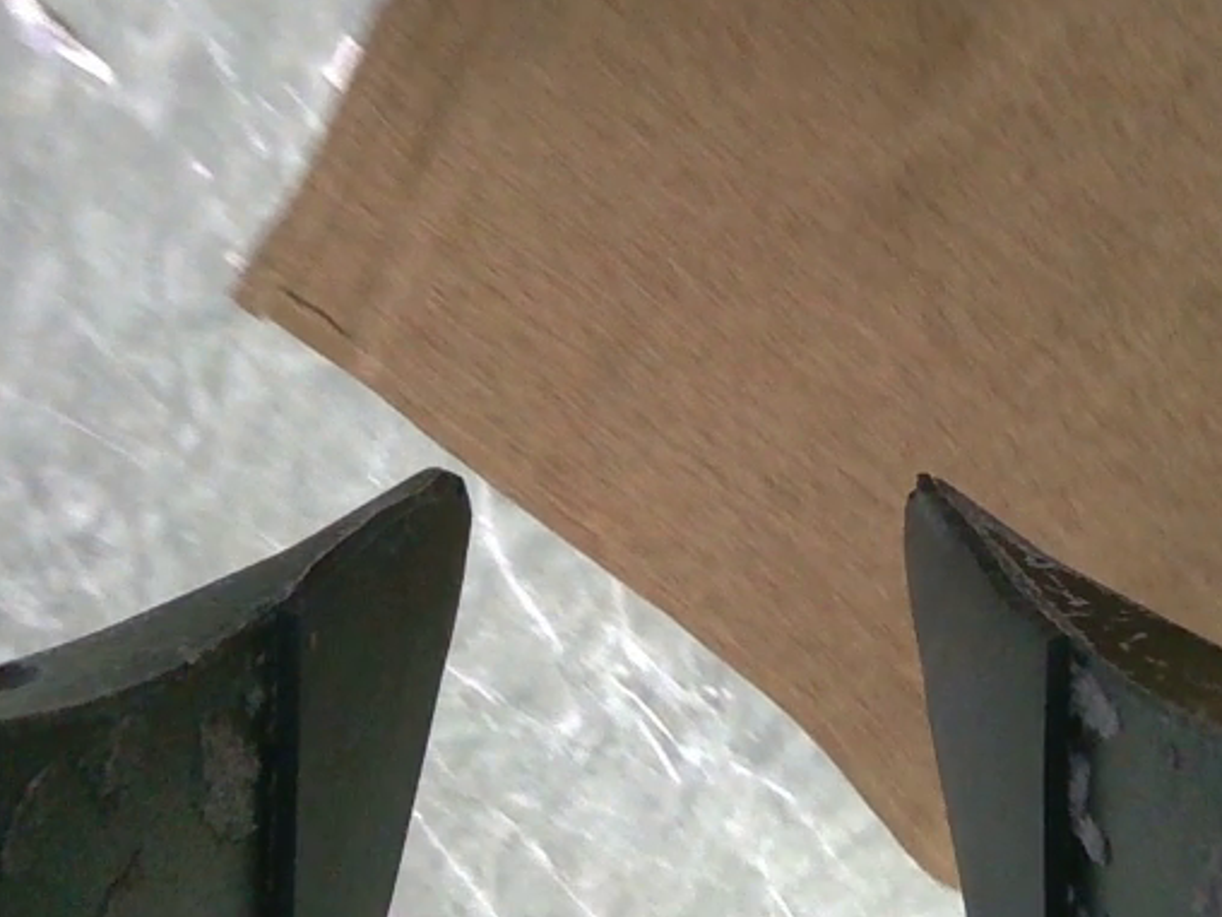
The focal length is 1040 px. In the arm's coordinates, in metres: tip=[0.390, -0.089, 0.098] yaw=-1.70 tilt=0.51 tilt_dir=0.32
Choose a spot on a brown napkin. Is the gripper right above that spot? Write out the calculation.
Brown napkin: at (1105, 148)
Where the gripper would land: (793, 289)
Gap right in the image ~ 0.060 m
Gap up in the image ~ 0.035 m
Image right, in the arm's axes = (cos(yaw), sin(yaw)) = (cos(-1.70), sin(-1.70)) = (-0.129, -0.992)
Image up, in the arm's axes = (-sin(yaw), cos(yaw)) = (0.992, -0.129)
Move = gap right * image right + gap up * image up = 0.060 * (-0.129, -0.992) + 0.035 * (0.992, -0.129) = (0.027, -0.064) m
Target = tip + move = (0.390, -0.089) + (0.027, -0.064) = (0.417, -0.153) m
Length of the move = sqrt(0.027**2 + (-0.064)**2) = 0.069 m
Lined up (within 0.02 m)? 0.069 >= 0.02, so no
